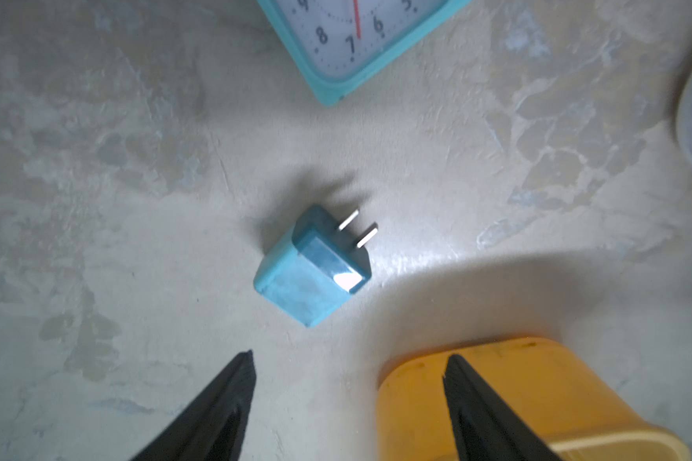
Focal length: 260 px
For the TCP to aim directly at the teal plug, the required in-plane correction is 2 centimeters left and 2 centimeters up.
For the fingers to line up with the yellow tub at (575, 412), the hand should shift 11 centimeters right.
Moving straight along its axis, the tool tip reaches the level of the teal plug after 3 centimeters.
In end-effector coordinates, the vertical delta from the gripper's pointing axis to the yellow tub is 5 centimeters down.
